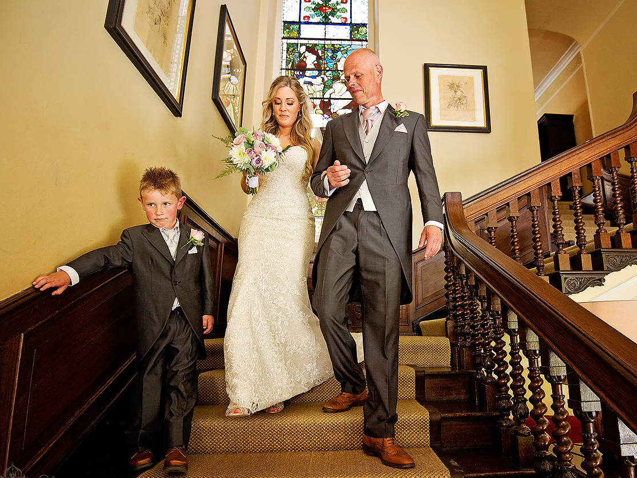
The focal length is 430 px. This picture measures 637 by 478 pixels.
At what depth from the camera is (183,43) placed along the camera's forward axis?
111 inches

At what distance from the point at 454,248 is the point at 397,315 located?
64cm

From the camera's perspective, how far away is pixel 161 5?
2.52 metres

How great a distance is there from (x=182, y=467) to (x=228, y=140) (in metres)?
1.70

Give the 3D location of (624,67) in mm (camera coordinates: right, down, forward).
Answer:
(4362, -2449, 5752)

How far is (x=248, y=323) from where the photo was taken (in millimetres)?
2085

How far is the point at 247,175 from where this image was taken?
2.33 metres

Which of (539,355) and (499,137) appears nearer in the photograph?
(539,355)

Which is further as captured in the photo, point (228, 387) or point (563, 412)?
point (228, 387)

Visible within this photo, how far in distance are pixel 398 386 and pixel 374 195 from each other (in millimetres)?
1044

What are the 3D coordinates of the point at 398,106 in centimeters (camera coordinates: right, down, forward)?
(36, -60, 191)

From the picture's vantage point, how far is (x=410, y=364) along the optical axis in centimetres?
255

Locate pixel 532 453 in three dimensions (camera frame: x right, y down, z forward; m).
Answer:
(0.84, 0.85, 1.59)

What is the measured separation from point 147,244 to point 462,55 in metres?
4.39

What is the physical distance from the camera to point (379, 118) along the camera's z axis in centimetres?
198

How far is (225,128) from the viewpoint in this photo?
12.6 feet

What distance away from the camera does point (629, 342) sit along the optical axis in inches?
39.8

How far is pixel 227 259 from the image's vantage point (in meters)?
3.59

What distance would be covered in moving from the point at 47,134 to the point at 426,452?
6.29 feet

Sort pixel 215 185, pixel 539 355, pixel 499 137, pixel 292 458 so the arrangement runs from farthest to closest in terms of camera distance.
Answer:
pixel 499 137
pixel 215 185
pixel 292 458
pixel 539 355

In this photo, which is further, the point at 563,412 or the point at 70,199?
the point at 70,199

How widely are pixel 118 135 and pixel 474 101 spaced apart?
385 centimetres

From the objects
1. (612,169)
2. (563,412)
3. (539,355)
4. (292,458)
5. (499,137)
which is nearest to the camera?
(563,412)
